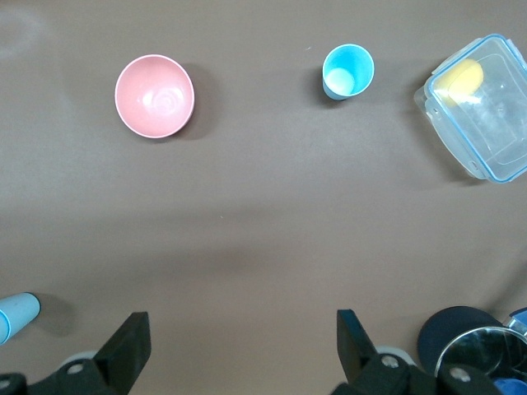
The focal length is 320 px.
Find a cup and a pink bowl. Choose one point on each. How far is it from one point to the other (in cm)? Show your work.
Cup: at (348, 69), depth ≈ 53.8 cm
Pink bowl: at (154, 90), depth ≈ 56.2 cm
Gap in the image plane ≈ 33.9 cm
Depth gap = 56.2 - 53.8 = 2.4 cm
Straight-line distance = sqrt(gap in the image plane^2 + depth gap^2) = sqrt(33.9^2 + 2.4^2) = 34.0 cm
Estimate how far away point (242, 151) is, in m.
0.579
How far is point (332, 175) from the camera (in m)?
0.573
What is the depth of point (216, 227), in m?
0.597
